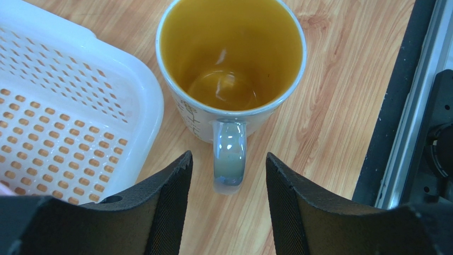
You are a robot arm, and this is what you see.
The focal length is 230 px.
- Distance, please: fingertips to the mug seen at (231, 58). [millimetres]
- 97 millimeters
